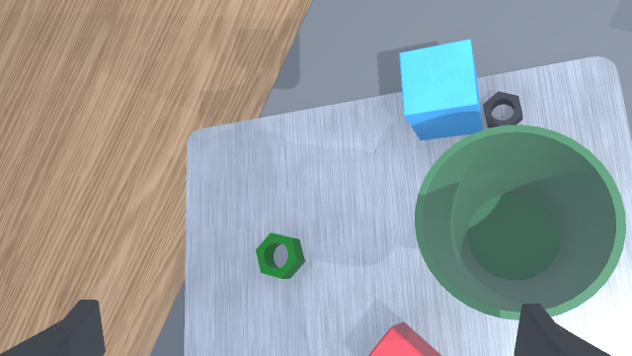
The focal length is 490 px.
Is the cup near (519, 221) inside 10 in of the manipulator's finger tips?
yep
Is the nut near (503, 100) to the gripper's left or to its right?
right
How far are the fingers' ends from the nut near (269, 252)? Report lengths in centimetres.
~19.7 cm
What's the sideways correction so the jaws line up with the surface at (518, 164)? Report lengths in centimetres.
right 9.6 cm
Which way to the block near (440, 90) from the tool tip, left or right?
right
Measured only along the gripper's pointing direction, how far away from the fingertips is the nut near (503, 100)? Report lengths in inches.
~6.9 in
